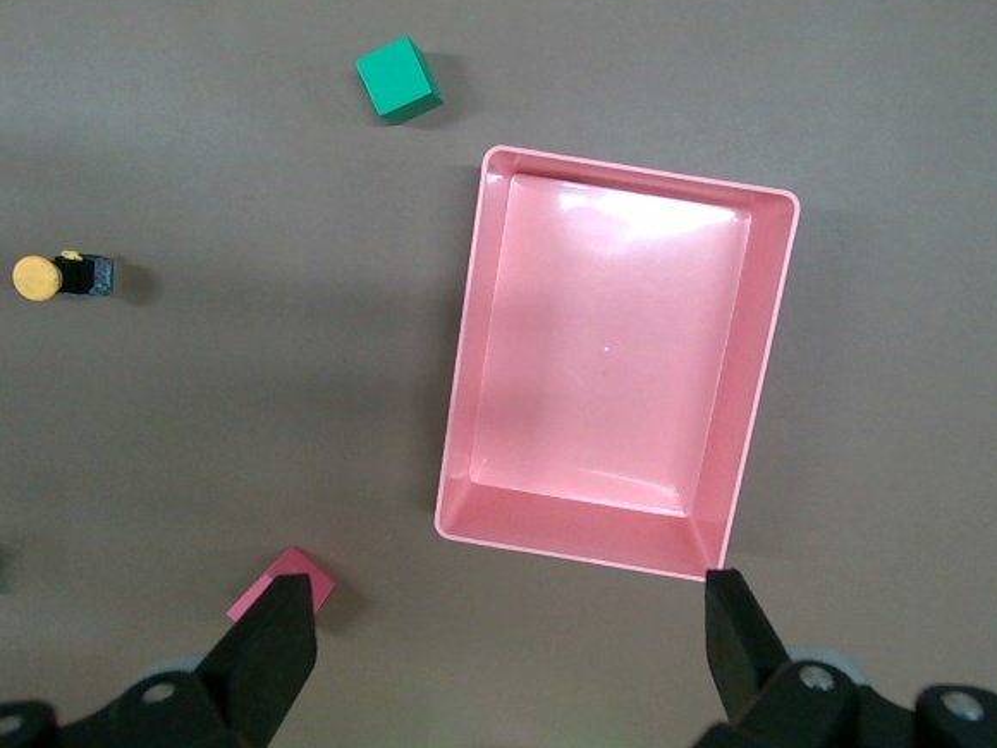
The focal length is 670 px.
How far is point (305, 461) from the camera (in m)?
0.654
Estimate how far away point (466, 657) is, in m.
0.681
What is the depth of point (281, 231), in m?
0.616
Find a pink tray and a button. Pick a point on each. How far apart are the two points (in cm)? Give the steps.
Pink tray: pixel (470, 374), depth ~ 57.9 cm
Button: pixel (57, 277), depth ~ 54.2 cm
Offset in the image plane ~ 34.5 cm
Depth offset = 57.9 - 54.2 = 3.7 cm
Total distance = sqrt(offset in the image plane**2 + depth offset**2) = sqrt(34.5**2 + 3.7**2) = 34.7 cm
